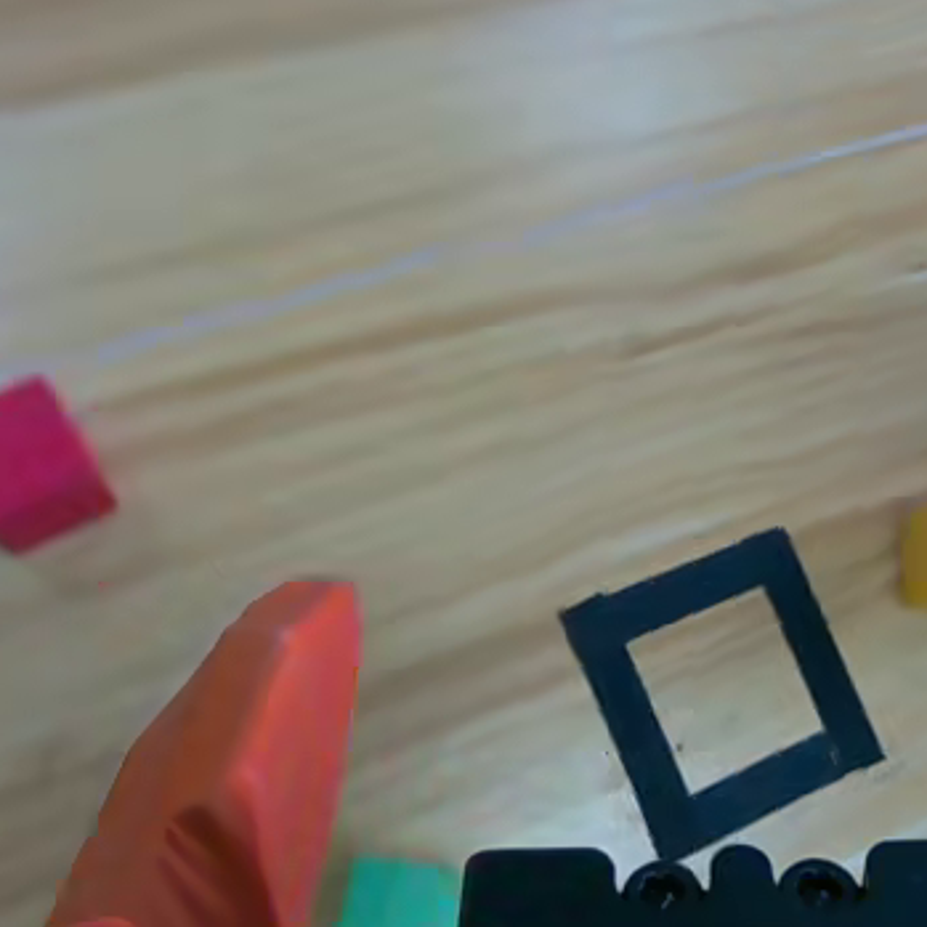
**Centered and lined up on top of the black tape square, would the red cube @ column 14, row 458 extend past both ends of it?**
no

**Holding which one near the lens would still let the robot see more of the scene, the red cube @ column 14, row 458 or the black tape square?**
the red cube

**Where, left or right, would the black tape square be in a left-right mirrored copy of the picture?**
left

**For a person standing where the camera is and facing the same way, which hand, left or right, is farther from the black tape square?**
left

**A caption banner slides in from one edge of the photo. From which edge, bottom or top, must it come to cover the black tape square before the red cube @ column 14, row 458?**
bottom

**With y measured upward from the image's bottom edge, is the y of the red cube @ column 14, row 458 less than the y of the black tape square?**
no

